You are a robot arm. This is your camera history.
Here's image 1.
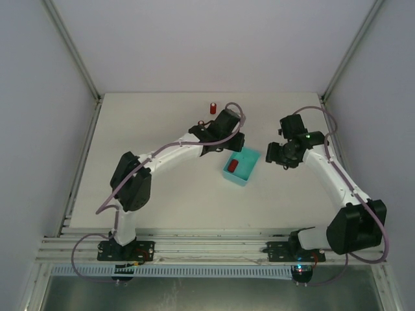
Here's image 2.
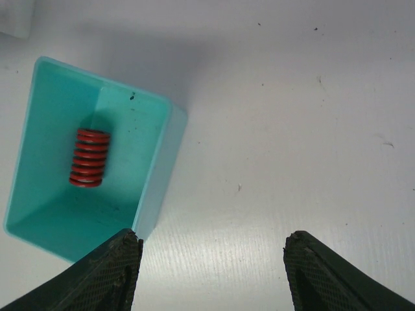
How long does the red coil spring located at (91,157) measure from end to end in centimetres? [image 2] about 5.5 centimetres
